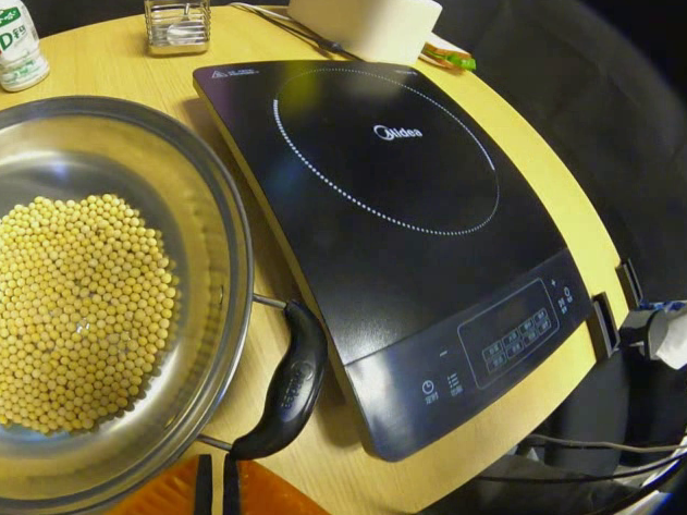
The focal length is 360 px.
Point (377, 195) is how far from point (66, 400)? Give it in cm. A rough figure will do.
23cm

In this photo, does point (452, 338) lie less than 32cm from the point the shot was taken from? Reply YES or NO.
YES

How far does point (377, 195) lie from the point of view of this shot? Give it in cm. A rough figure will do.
22cm

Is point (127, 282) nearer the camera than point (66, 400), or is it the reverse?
point (66, 400)

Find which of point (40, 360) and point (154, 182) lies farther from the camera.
point (154, 182)

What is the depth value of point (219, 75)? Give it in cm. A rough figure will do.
24cm

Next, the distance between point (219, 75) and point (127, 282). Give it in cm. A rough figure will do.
20cm

